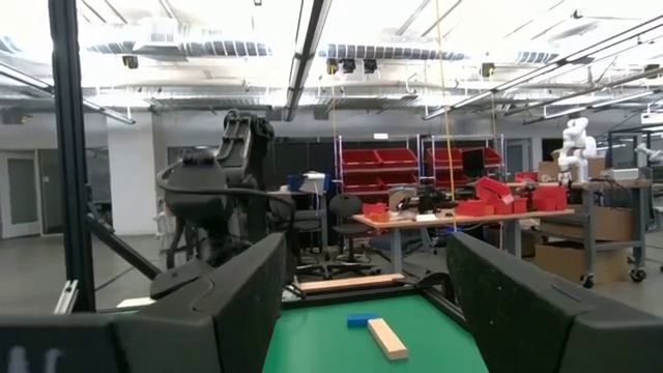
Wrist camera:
How far is the spot at (352, 224) away from the spot at (358, 228) (m)? No need to be exact. Format: JSON Answer: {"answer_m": 0.2}
how far away is the spot at (352, 224) from the camera in this shot
In m, please. No need to be exact. Format: JSON Answer: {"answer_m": 3.6}
Looking at this photo, is the spot at (614, 108) or the spot at (73, 36) farther from where the picture was taken? Format: JSON Answer: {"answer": "spot at (614, 108)"}
the depth at the spot at (358, 228) (m)? No need to be exact. Format: JSON Answer: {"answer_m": 3.4}
Give the depth of the spot at (426, 75) relative to the camera. In m, please. No need to be exact. Format: JSON Answer: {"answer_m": 4.9}
Less than 7 m between the lens and the spot at (318, 200)? Format: JSON Answer: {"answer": true}
Determine the distance from the spot at (73, 36) to the spot at (426, 75). In m, please. No need to be exact. Format: JSON Answer: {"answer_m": 4.9}
